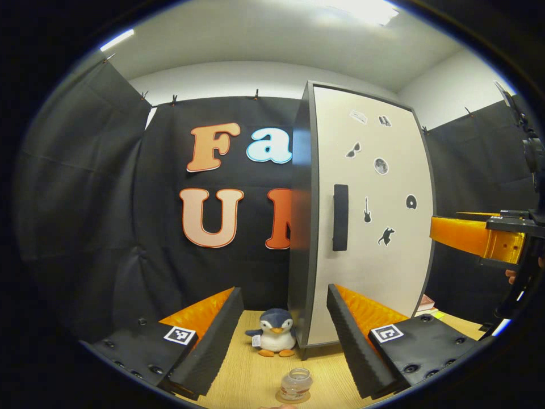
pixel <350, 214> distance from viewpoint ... 0.37 meters
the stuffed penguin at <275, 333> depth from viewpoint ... 0.41 meters
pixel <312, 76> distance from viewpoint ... 1.15 meters
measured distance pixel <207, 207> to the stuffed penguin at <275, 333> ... 0.68 meters
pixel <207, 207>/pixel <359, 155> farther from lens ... Pixel <207, 207>
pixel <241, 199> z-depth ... 0.85 meters
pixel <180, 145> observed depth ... 0.90 meters
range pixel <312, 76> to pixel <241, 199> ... 1.34 meters
